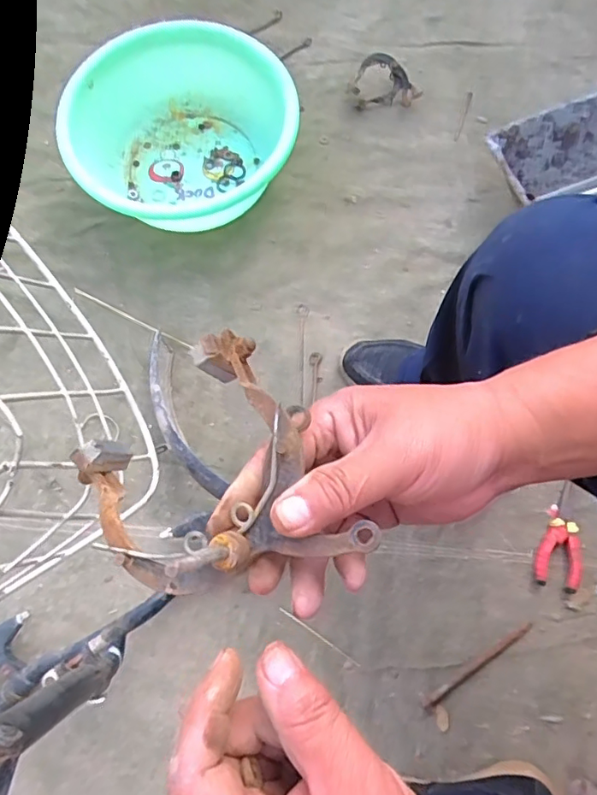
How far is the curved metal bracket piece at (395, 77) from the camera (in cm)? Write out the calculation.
Endpoints: (350, 91), (421, 91)
Physical size ~ 12.1 cm
Size in pixels = 421 - 350 = 71 px
Focal length ~ 550 px
Depth = focal length * physical size / size in pixels = 550 * 12.1 / 71 = 93.7 cm
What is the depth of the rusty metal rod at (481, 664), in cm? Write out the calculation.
Endpoints: (423, 708), (530, 623)
Physical size ~ 17.2 cm
Size in pixels = sqrt((530 - 423)**2 + (708 - 623)**2) = 137 px
Depth = focal length * physical size / size in pixels = 550 * 17.2 / 137 = 69.1 cm
